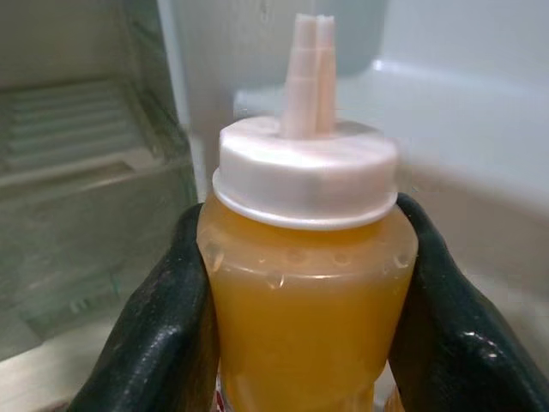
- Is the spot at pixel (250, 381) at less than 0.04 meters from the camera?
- no
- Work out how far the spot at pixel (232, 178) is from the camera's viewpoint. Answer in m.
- about 0.063 meters
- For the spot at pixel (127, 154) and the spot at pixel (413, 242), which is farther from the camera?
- the spot at pixel (127, 154)
